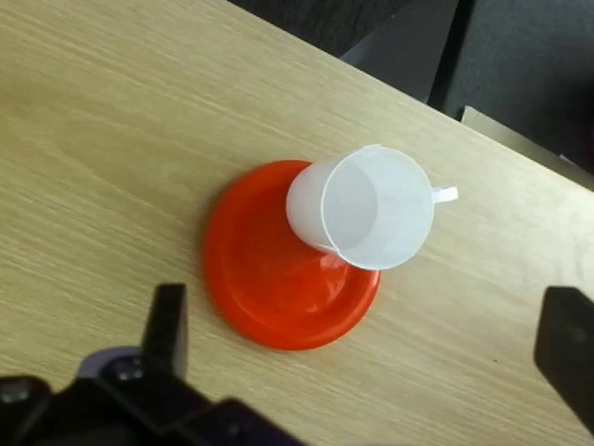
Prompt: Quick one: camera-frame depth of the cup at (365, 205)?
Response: around 401 mm

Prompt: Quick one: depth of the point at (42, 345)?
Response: around 395 mm

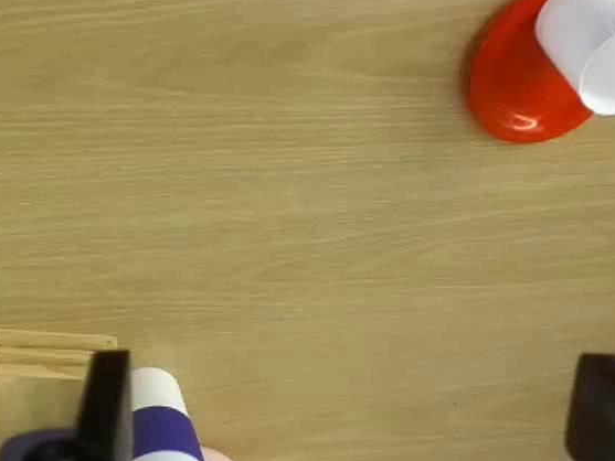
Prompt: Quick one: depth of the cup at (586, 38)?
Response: around 629 mm

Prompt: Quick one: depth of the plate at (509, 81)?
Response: around 699 mm

